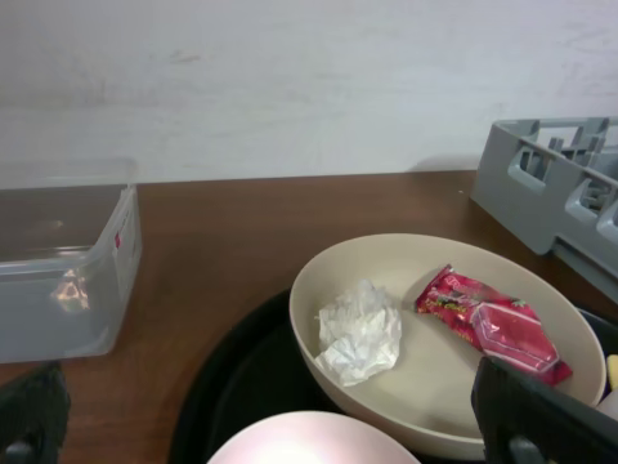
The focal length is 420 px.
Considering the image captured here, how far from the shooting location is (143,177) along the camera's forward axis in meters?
0.590

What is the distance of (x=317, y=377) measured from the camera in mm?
257

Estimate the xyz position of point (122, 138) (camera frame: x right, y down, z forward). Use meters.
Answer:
(-0.257, -0.129, 0.556)

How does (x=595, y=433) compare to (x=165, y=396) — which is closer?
(x=595, y=433)

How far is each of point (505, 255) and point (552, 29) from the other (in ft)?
1.143

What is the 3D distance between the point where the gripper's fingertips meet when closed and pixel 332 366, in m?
0.179

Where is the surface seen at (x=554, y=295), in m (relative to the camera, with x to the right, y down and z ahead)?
(0.182, 0.048, 0.327)

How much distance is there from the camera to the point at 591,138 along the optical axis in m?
0.587

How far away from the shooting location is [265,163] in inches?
24.20

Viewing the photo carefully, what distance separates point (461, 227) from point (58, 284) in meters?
0.433

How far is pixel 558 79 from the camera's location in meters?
0.633

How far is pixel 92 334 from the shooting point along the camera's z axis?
29.1cm

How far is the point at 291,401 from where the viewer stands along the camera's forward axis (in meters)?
0.286

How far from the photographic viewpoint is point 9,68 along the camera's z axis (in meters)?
0.486

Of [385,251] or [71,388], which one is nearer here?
[71,388]

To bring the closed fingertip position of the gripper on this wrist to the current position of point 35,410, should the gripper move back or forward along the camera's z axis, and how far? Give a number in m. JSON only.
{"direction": "back", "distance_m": 0.017}

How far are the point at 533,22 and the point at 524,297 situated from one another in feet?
1.412

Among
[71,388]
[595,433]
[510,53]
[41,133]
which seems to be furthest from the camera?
[510,53]

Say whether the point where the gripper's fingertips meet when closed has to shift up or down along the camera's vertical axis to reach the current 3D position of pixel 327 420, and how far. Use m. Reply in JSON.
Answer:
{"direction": "down", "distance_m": 0.066}

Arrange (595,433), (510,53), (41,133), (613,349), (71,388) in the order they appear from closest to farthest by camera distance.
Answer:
1. (595,433)
2. (71,388)
3. (613,349)
4. (41,133)
5. (510,53)

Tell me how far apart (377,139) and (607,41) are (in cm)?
34.1

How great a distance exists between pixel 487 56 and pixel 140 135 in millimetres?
490

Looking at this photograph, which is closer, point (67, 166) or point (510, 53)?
point (67, 166)

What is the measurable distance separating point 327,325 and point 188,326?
0.124m

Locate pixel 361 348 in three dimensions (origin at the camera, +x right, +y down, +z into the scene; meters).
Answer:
(0.034, 0.078, 0.282)

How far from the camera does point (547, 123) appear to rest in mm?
568

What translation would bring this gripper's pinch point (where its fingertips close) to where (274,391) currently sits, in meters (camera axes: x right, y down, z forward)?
(-0.015, 0.078, 0.197)
